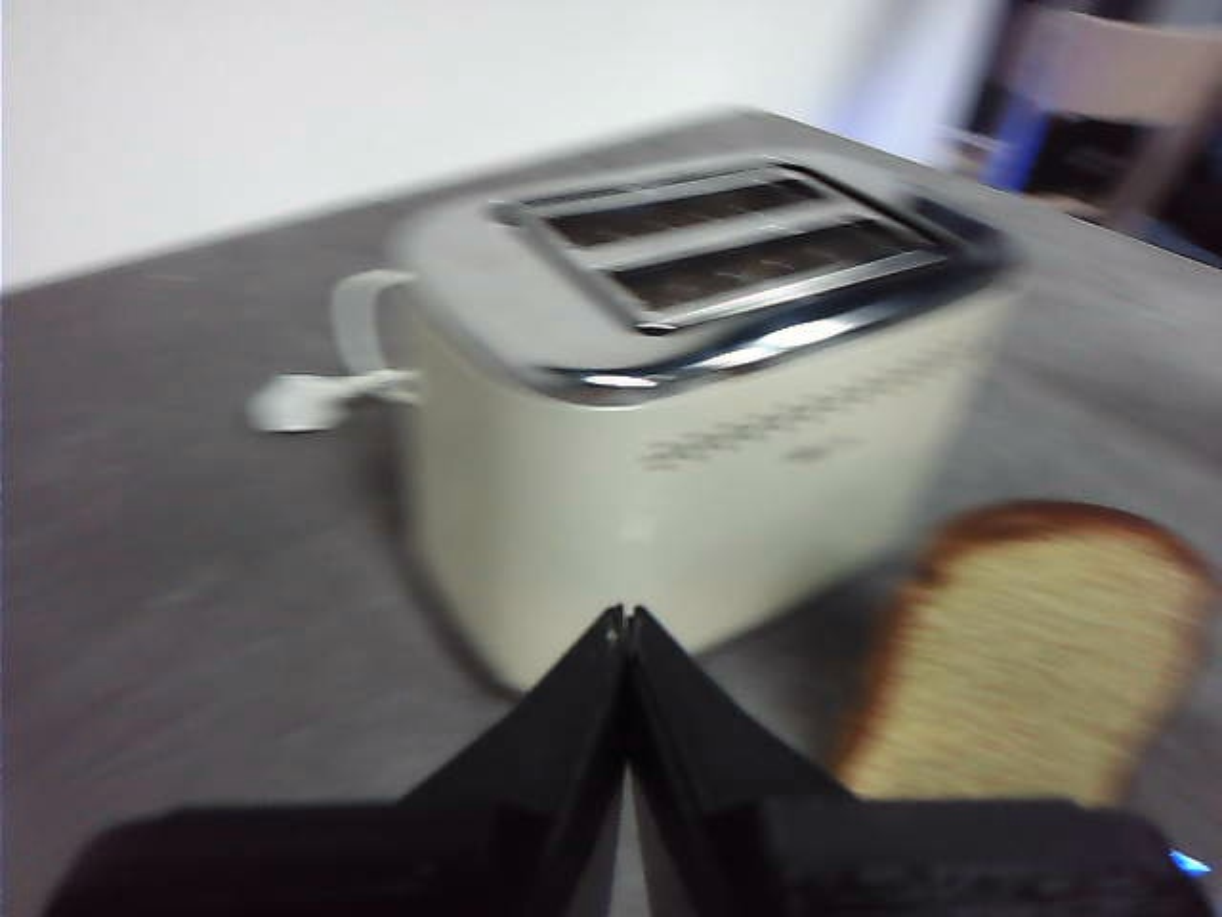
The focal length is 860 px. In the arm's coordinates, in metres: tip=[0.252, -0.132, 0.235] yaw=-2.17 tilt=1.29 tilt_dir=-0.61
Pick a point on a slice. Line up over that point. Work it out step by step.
Slice: at (1041, 644)
Where the gripper would land: below the picture
Offset right in the picture ≈ 0.153 m
Offset up in the picture ≈ 0.118 m
Picture right, in the arm's axes = (cos(yaw), sin(yaw)) = (cos(-2.17), sin(-2.17)) = (-0.564, -0.826)
Picture up, in the arm's axes = (-sin(yaw), cos(yaw)) = (0.826, -0.564)
Move = offset right · picture right + offset up · picture up = 0.153 · (-0.564, -0.826) + 0.118 · (0.826, -0.564) = (0.011, -0.193) m
Target = tip + move = (0.252, -0.132) + (0.011, -0.193) = (0.263, -0.325) m
Distance to move = √(0.011² + (-0.193)²) = 0.193 m
Lined up before moving (within 0.02 m)? 0.193 ≥ 0.02, so no
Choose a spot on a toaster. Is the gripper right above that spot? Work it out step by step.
Toaster: at (684, 377)
Where the gripper would land: below the picture
Offset right in the picture ≈ 0.020 m
Offset up in the picture ≈ 0.146 m
Picture right, in the arm's axes = (cos(yaw), sin(yaw)) = (cos(-2.17), sin(-2.17)) = (-0.564, -0.826)
Picture up, in the arm's axes = (-sin(yaw), cos(yaw)) = (0.826, -0.564)
Move = offset right · picture right + offset up · picture up = 0.020 · (-0.564, -0.826) + 0.146 · (0.826, -0.564) = (0.109, -0.099) m
Target = tip + move = (0.252, -0.132) + (0.109, -0.099) = (0.361, -0.231) m
Distance to move = √(0.109² + (-0.099)²) = 0.147 m
Lined up (within 0.02 m)? 0.147 ≥ 0.02, so no
